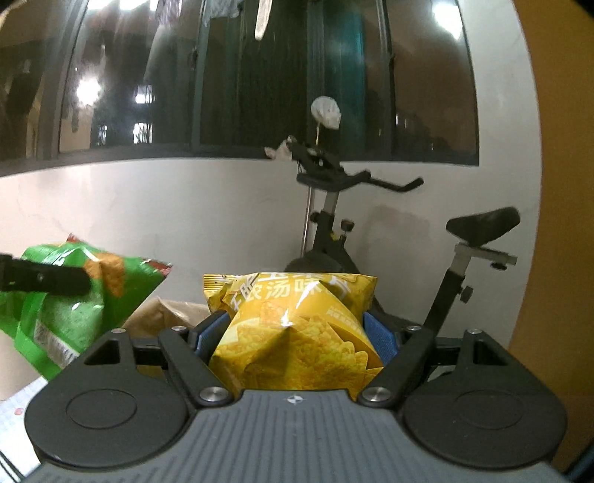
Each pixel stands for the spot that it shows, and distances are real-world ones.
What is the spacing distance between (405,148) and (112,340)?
1396 mm

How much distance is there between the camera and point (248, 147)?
4.583 ft

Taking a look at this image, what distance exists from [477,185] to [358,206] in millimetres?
608

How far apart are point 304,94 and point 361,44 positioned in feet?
1.704

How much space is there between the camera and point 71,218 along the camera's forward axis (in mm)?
813

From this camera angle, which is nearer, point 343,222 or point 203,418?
point 203,418

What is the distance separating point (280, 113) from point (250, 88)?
0.785 feet

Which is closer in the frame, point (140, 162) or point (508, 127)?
point (508, 127)

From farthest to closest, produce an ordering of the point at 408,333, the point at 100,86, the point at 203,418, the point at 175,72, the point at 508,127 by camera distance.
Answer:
1. the point at 175,72
2. the point at 100,86
3. the point at 508,127
4. the point at 408,333
5. the point at 203,418

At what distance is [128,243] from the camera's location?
0.985m

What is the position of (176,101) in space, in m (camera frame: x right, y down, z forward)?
(-0.588, -0.717, 1.139)

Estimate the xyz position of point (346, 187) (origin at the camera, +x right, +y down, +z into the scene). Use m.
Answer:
(0.152, -0.182, 0.815)

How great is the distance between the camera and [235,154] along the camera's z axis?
1.331 m

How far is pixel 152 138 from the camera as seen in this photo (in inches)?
43.49

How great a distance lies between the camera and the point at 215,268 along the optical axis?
126.6 cm

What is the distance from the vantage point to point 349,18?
1402 mm

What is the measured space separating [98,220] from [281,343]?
3.663 feet

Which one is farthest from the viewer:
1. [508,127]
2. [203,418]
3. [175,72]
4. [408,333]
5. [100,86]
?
[175,72]

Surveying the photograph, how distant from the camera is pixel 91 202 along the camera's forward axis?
861 mm

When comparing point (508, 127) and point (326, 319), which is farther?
point (508, 127)

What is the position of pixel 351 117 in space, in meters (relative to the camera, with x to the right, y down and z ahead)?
(0.335, -0.784, 1.531)

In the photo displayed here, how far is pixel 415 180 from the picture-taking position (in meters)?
1.011

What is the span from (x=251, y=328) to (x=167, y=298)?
1182 mm
